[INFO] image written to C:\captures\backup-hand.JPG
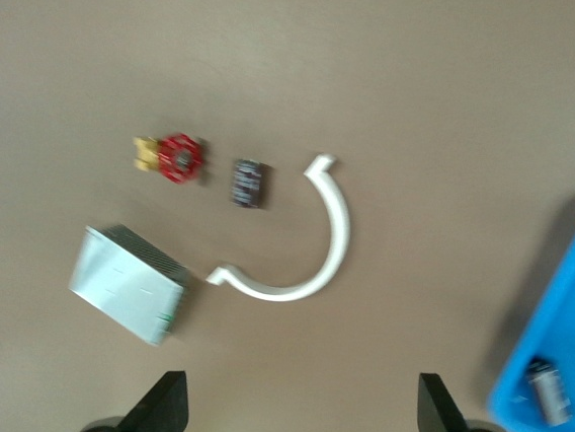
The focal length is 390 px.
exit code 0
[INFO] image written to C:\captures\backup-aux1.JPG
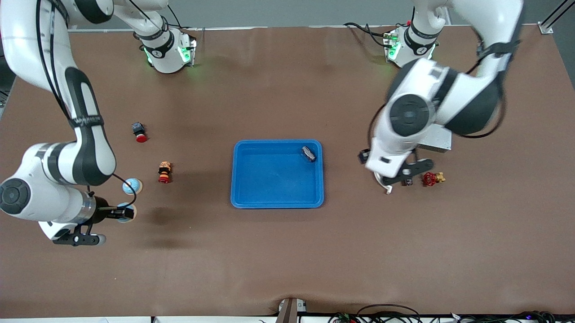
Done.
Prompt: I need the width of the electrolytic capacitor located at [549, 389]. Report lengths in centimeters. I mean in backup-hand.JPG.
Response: 2.5 cm.

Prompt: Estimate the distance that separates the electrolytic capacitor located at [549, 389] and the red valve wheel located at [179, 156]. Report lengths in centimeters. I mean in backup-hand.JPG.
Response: 44.0 cm.

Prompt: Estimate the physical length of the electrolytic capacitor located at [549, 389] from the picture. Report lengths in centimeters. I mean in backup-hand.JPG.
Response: 6.7 cm.

